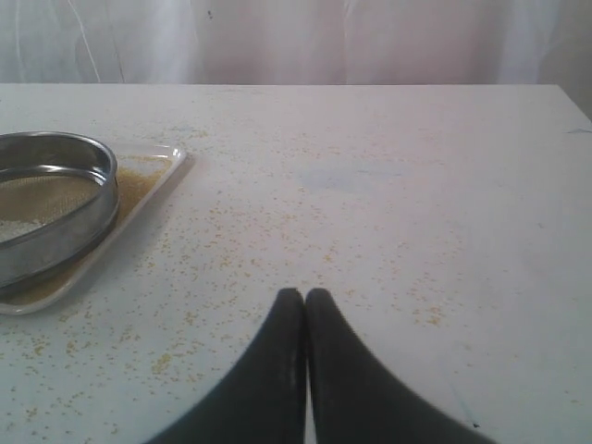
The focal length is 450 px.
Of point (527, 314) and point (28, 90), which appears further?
point (28, 90)

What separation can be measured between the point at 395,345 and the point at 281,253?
12.5cm

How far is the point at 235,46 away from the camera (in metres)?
0.76

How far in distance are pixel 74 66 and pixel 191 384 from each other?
2.374 feet

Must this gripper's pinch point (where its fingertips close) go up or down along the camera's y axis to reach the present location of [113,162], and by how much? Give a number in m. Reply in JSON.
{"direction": "up", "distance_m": 0.073}

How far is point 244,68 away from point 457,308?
0.58 m

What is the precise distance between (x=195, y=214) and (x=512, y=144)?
370 mm

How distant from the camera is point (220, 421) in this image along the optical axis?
6.4cm

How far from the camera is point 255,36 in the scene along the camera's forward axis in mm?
743

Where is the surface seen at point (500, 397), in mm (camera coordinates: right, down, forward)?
(122, 115, 273)

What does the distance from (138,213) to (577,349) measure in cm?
37.3

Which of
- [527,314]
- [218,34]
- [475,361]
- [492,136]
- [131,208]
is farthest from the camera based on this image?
[218,34]

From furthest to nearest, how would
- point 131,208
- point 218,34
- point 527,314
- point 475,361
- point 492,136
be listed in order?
point 218,34, point 492,136, point 131,208, point 527,314, point 475,361

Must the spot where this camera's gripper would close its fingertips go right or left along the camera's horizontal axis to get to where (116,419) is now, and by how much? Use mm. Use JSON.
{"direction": "left", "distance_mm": 107}

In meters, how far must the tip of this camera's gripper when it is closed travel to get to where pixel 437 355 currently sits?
0.21

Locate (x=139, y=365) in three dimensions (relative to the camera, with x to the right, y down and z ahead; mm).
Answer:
(-103, 107, 303)

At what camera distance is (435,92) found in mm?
678

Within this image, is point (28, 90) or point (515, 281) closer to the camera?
point (515, 281)

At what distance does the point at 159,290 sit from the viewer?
0.36 metres

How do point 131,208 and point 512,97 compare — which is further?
point 512,97

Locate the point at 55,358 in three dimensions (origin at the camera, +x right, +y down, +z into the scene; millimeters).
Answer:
(-161, 105, 311)

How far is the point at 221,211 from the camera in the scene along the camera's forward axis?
445 mm

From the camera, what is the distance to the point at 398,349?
30.4 cm

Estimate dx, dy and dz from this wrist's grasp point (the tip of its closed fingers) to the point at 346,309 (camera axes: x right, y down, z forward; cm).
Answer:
(3.6, 4.4, 21.3)

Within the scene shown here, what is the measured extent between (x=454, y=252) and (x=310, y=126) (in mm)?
282

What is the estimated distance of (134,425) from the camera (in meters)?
0.27

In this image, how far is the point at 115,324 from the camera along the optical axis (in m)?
0.33
